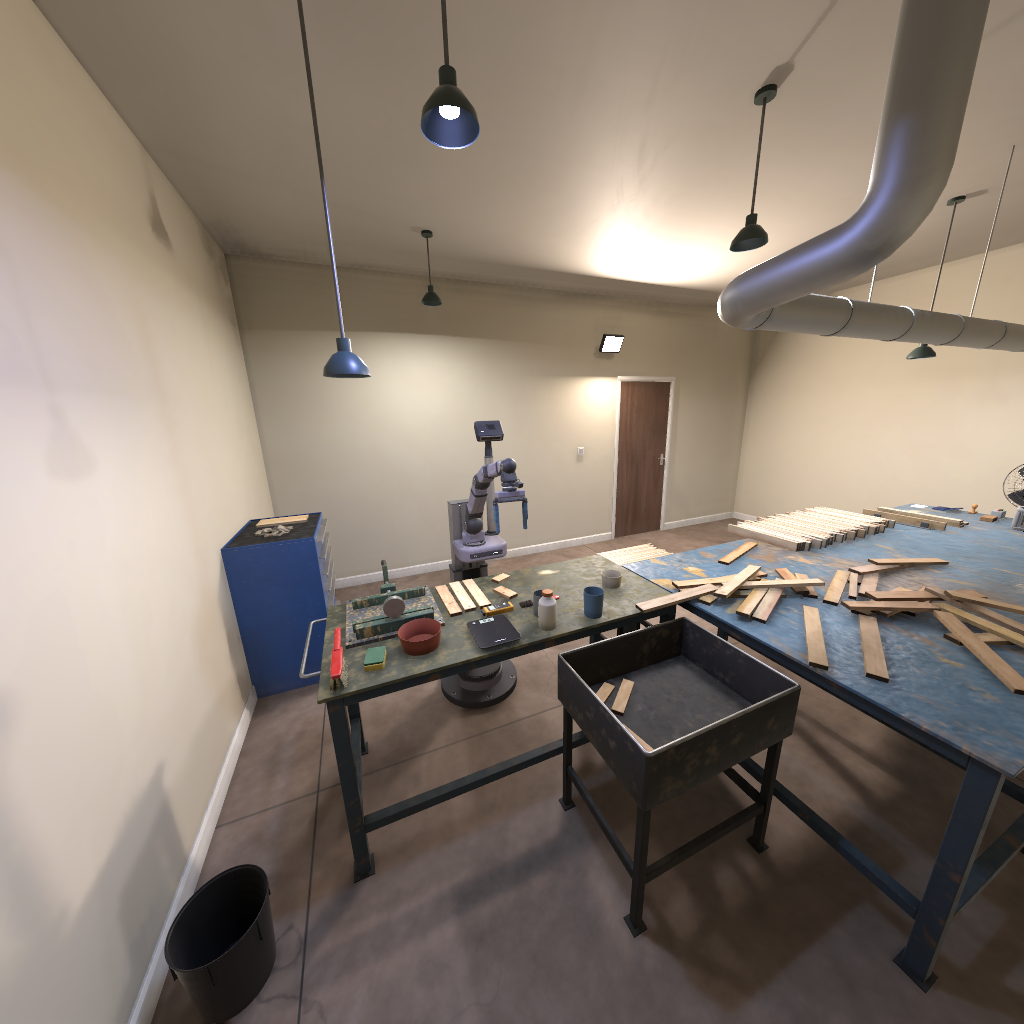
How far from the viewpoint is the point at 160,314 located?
171.8cm

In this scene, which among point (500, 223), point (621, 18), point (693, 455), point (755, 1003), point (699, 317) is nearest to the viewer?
point (755, 1003)

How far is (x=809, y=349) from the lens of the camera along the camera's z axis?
4621 mm

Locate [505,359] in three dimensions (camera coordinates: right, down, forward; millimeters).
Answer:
(-68, -1593, 3929)

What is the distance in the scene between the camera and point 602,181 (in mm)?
2128

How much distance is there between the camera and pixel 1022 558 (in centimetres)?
205.6

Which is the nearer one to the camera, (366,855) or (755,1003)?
(755,1003)

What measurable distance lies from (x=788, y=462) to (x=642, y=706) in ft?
16.33

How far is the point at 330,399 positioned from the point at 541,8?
9.353 ft

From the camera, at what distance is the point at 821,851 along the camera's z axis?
4.683 feet

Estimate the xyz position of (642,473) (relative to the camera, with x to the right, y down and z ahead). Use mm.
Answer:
(1724, -509, 4971)

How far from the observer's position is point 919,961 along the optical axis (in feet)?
3.58

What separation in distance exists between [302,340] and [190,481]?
1951 mm

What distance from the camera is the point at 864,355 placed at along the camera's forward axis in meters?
4.14

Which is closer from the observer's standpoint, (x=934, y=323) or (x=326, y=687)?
(x=326, y=687)

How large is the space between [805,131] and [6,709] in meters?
3.46

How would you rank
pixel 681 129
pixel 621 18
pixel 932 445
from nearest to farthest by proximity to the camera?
pixel 621 18, pixel 681 129, pixel 932 445

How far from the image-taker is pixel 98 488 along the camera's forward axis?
3.798ft

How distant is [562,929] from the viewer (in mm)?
1232

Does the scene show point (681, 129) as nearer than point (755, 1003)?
No

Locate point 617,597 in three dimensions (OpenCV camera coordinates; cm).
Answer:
(49.2, 39.9, 175.5)

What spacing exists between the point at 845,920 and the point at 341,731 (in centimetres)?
176.6

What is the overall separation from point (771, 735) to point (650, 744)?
39.7 centimetres
